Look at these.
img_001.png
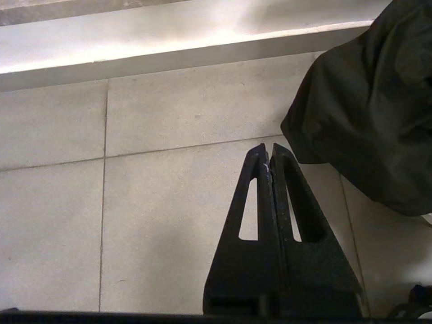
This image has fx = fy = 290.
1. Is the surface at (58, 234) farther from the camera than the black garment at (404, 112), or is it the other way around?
the surface at (58, 234)
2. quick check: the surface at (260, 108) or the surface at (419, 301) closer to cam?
the surface at (419, 301)
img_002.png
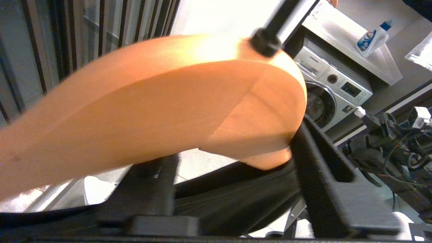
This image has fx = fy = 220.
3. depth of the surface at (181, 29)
146.9 centimeters
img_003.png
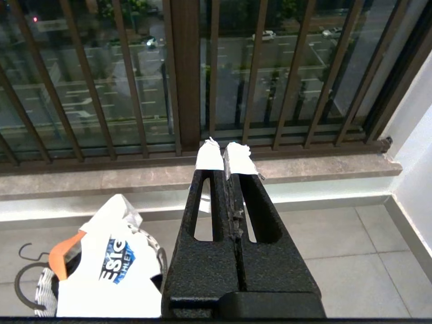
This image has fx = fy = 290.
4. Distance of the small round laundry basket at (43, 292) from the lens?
80.2 centimeters
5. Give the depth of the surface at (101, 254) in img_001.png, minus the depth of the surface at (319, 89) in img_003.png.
-28.2 centimeters
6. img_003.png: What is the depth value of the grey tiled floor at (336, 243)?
126.8 centimeters
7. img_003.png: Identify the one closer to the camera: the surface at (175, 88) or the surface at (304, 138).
the surface at (175, 88)
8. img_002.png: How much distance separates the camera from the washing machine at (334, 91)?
141.6 centimeters
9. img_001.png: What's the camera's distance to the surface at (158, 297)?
70.0 centimeters
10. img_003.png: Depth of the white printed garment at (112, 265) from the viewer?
84.4 centimeters
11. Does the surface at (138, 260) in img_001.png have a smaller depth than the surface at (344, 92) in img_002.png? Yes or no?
yes
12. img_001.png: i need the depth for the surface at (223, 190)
73.5 centimeters
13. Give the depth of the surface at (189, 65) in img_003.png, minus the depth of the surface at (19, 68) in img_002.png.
25.6 centimeters
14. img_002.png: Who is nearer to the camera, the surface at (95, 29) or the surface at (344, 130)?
the surface at (95, 29)
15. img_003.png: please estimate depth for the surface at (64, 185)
109.5 centimeters
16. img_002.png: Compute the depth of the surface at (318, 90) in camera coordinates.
144.5 centimeters
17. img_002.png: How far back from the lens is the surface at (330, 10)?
168.3 centimeters
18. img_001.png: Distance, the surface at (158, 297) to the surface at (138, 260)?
10.0 centimeters
